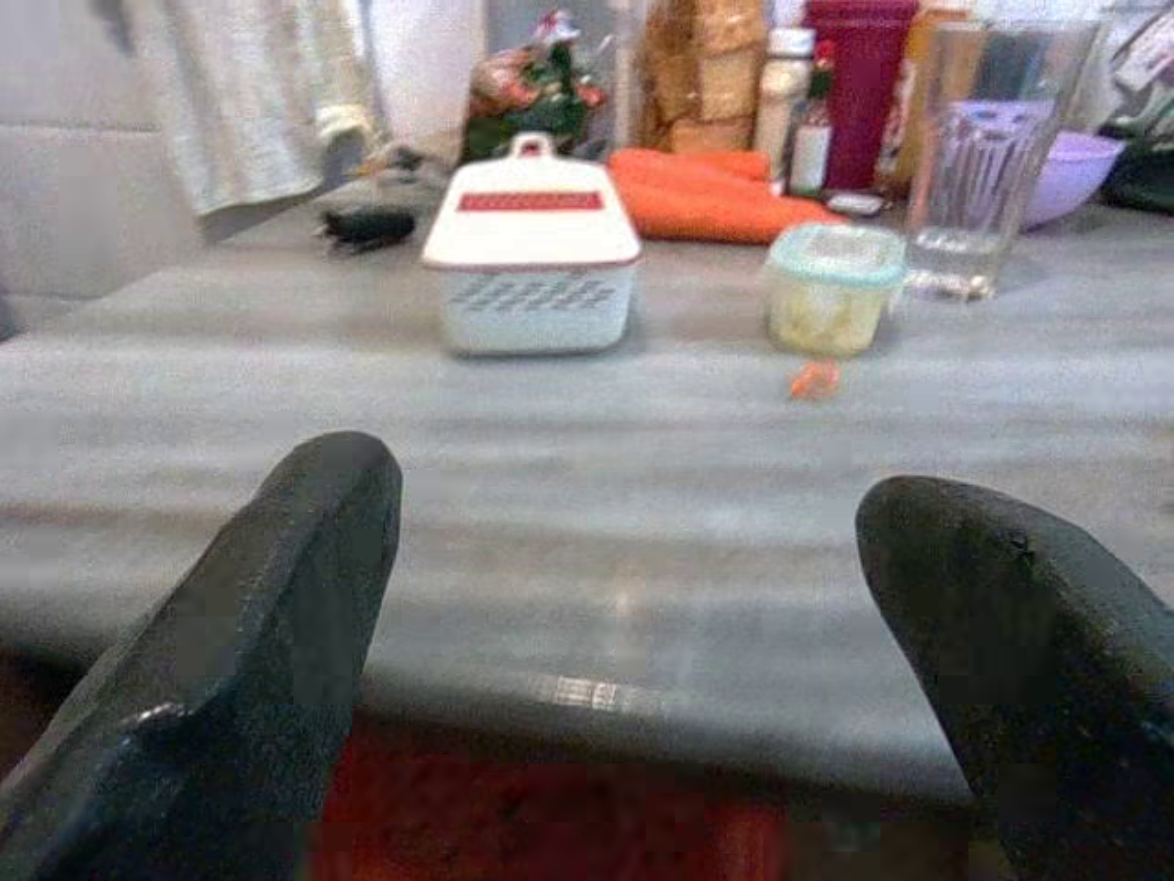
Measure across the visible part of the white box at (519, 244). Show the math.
Real size ≈ 10.1 cm
Edges: (424, 244), (641, 244)
Size in pixels = 641 - 424 = 217 px
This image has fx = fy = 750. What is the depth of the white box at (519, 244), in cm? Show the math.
Depth = focal length · real size / size in pixels = 750 · 10.1 / 217 = 34.9 cm
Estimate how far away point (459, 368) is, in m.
0.355
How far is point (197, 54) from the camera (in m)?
0.736
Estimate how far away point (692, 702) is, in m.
0.190
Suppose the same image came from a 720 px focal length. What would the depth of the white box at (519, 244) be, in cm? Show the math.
Depth = focal length · real size / size in pixels = 720 · 10.1 / 217 = 33.5 cm
